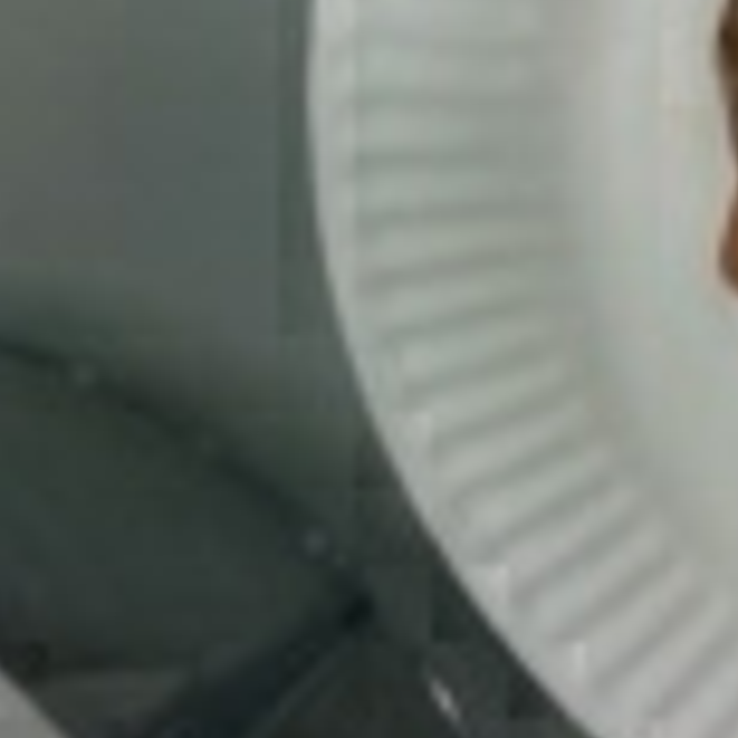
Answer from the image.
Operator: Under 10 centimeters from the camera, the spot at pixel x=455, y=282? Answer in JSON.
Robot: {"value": false}
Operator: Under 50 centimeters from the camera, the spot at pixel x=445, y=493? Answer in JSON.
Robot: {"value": true}
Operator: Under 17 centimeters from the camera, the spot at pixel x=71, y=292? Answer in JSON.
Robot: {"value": false}
